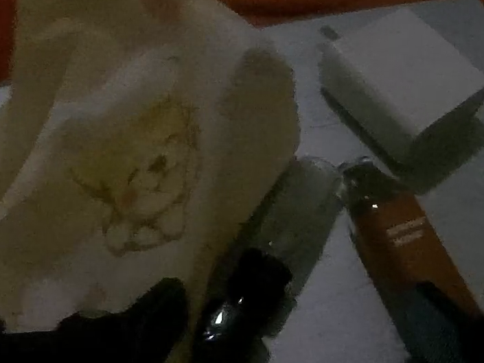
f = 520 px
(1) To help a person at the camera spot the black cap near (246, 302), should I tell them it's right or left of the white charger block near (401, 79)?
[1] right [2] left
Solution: [2]
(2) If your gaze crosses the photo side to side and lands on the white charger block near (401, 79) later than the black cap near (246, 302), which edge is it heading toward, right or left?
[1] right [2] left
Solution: [1]
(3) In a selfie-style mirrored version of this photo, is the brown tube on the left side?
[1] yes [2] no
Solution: [1]
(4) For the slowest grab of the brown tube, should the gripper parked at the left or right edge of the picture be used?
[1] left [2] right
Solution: [1]
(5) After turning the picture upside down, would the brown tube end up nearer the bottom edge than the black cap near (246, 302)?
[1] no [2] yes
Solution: [2]
